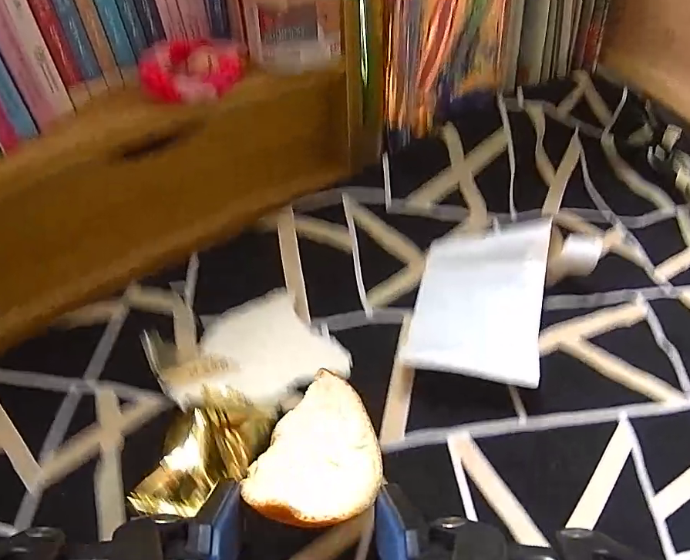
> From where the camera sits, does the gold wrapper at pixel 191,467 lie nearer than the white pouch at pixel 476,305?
Yep.
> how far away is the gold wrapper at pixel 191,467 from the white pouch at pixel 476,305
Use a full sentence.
The white pouch at pixel 476,305 and the gold wrapper at pixel 191,467 are 15.2 centimeters apart.
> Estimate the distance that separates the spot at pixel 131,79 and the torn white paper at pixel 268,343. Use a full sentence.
A straight line from the spot at pixel 131,79 to the torn white paper at pixel 268,343 would be 16.6 centimeters long.
